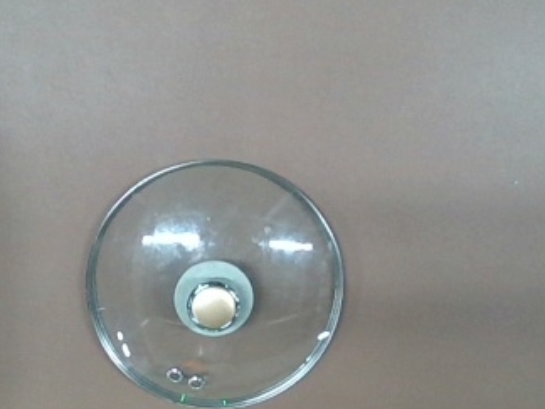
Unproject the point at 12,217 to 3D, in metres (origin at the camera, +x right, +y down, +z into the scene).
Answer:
(-0.241, 0.012, 0.586)

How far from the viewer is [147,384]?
0.613 m

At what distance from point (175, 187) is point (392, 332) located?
248mm

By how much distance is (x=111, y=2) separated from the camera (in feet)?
1.876

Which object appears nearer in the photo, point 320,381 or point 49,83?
point 49,83

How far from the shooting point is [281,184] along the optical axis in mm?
602

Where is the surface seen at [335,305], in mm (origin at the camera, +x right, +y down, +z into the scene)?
(58, 96, 619)

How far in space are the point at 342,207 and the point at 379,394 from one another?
7.42 inches

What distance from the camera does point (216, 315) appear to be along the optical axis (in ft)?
1.812

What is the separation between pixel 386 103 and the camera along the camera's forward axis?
603 mm

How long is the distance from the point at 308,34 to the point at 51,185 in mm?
267

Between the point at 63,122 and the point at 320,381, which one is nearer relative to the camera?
the point at 63,122

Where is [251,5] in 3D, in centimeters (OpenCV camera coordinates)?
(-2.0, -17.1, 58.3)

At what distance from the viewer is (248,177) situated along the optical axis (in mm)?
599

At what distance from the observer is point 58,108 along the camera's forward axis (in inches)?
22.77

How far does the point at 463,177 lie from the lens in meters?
0.617

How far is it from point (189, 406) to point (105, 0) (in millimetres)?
383

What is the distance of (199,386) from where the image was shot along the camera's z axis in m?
0.618

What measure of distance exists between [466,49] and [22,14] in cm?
39.1

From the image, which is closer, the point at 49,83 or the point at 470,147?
the point at 49,83

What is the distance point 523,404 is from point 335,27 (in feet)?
1.327
